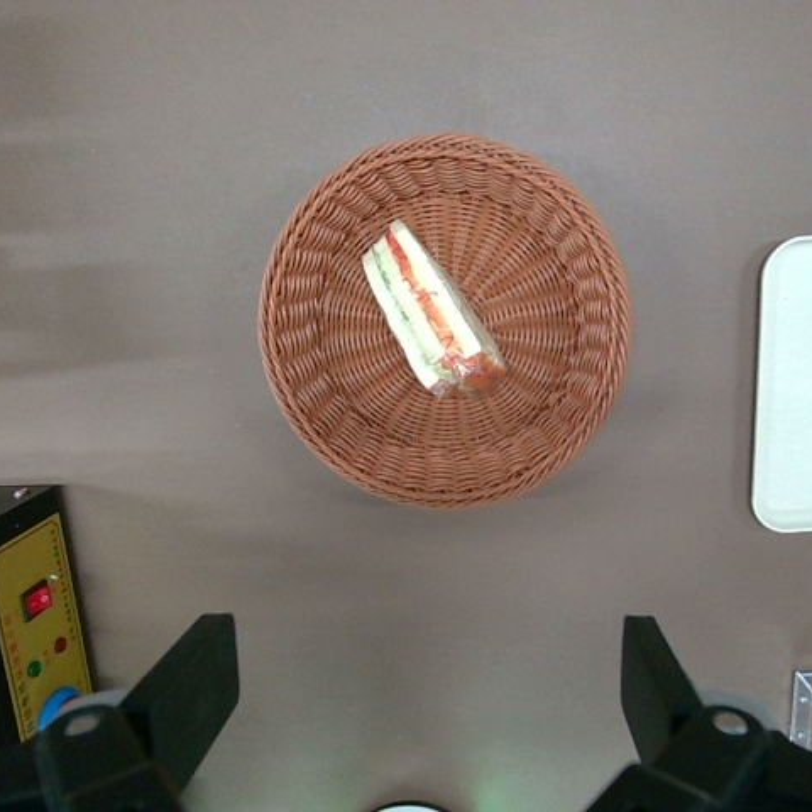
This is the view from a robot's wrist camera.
Query: How far must the arm move sideways so the gripper is aligned with the basket @ (562, 340), in centimetres? A rough figure will do. Format: JSON Use signs: + is left.
Result: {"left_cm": -8}
Query: How far must the jaws travel forward to reach the level of the sandwich @ (427, 312), in centimetres? A rough figure will do. Format: JSON
Result: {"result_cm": 32}
Query: Based on the wrist camera, what up or down move of the end effector aligns it with the basket @ (562, 340), in centimetres? A rough figure will do. Format: JSON Positive means up.
Result: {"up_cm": 5}
